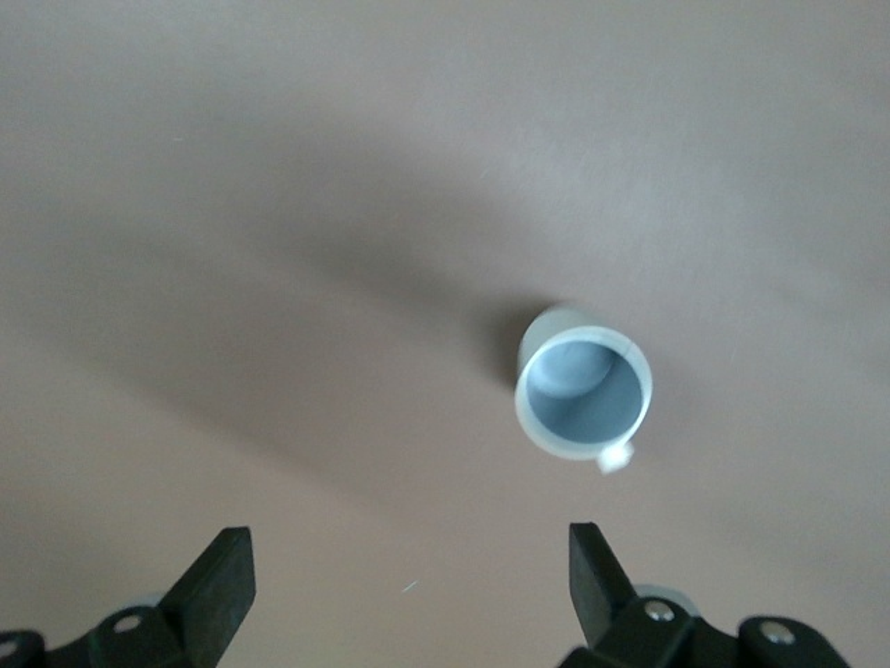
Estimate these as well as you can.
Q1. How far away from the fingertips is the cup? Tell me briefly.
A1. 0.281 m.

